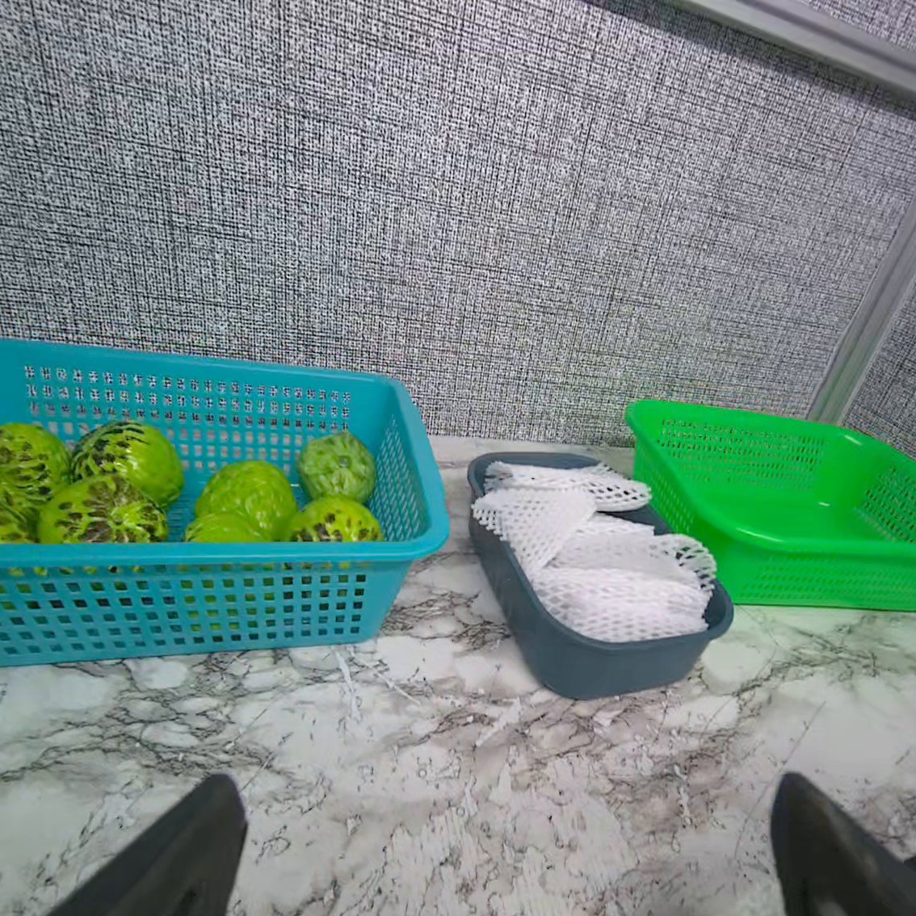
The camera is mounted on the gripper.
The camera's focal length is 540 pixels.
Say whether the green custard apple @ x=130, y=451 is left of the gripper. Return a boolean.
Answer:
true
Say whether the dark tray @ x=582, y=666 is left of the gripper. Return a boolean.
Answer:
false
Would the green custard apple @ x=130, y=451 remain out ahead of the end effector after it moves 8 inches forward? Return a boolean.
Answer:
true
What's the depth to the dark tray @ x=582, y=666 in inches?
Answer:
roughly 13.9 inches
